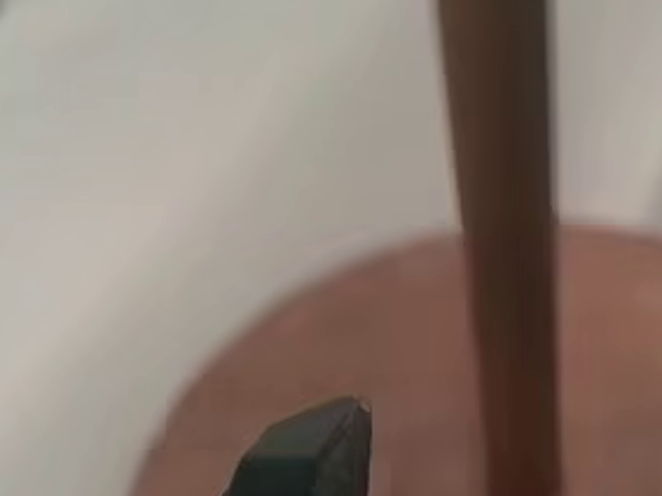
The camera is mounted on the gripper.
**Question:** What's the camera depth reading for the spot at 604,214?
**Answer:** Looks like 209 mm.

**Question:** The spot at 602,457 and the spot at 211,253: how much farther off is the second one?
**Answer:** The gap is 87 mm.

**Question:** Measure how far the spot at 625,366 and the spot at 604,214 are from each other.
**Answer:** Approximately 62 mm.

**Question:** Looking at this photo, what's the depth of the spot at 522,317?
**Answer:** I'd estimate 113 mm.

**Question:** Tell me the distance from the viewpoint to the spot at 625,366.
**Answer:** Maybe 155 mm.

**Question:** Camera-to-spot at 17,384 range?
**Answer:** Maybe 211 mm.

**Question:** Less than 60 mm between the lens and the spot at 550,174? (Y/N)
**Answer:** N

